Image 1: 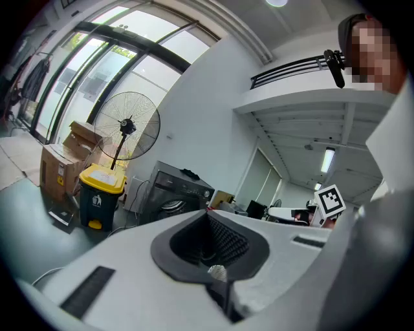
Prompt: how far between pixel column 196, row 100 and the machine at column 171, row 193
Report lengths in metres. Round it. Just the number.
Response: 1.5

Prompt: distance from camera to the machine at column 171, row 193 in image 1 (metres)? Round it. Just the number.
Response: 0.8

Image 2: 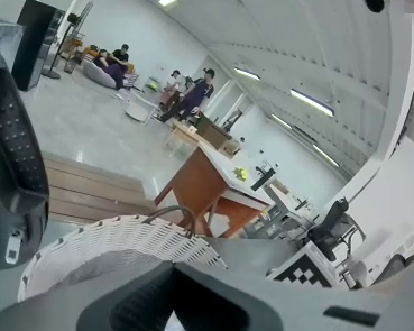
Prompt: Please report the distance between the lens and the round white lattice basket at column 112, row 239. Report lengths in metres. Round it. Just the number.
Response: 0.3

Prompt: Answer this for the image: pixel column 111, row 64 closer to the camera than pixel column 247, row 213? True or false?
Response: false

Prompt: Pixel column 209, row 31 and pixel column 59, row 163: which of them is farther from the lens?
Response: pixel column 209, row 31

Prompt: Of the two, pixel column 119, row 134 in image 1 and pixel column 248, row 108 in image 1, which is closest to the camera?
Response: pixel column 119, row 134 in image 1

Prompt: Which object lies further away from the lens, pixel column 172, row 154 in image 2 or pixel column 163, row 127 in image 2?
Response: pixel column 163, row 127 in image 2

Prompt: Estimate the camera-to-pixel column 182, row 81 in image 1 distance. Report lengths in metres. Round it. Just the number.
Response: 1.3

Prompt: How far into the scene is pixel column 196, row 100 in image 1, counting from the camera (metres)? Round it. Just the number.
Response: 1.5

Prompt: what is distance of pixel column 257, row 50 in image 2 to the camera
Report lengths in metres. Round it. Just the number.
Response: 3.8

